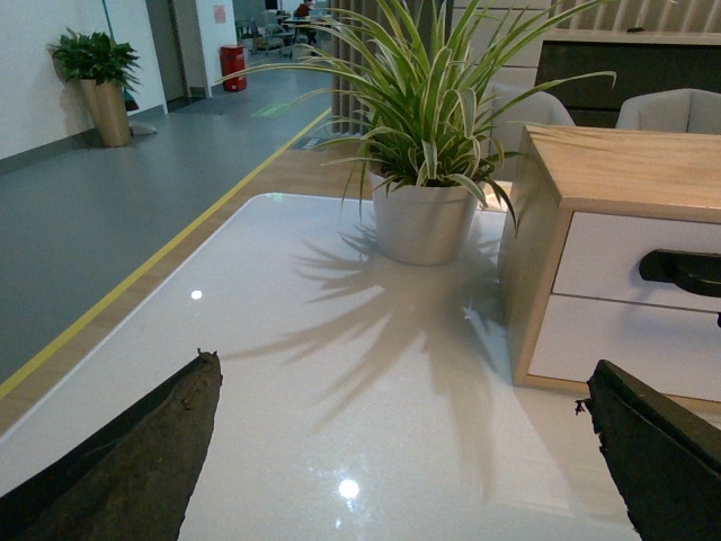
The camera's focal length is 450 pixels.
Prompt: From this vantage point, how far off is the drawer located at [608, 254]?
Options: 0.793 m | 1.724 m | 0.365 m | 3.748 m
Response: 0.365 m

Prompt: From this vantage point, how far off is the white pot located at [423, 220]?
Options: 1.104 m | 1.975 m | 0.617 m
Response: 0.617 m

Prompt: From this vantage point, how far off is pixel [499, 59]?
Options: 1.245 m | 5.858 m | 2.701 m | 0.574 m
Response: 0.574 m

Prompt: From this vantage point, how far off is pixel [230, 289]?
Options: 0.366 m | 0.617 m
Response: 0.617 m

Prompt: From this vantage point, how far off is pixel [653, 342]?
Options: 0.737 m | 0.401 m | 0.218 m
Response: 0.401 m

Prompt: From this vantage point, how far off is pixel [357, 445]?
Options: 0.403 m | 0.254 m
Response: 0.403 m

